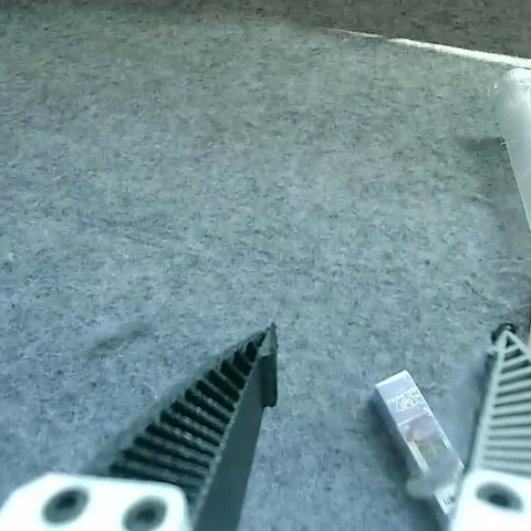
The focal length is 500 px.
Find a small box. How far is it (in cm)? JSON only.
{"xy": [418, 436], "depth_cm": 18.9}
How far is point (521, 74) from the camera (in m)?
0.291
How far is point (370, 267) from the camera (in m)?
0.250
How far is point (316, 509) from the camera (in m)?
0.190
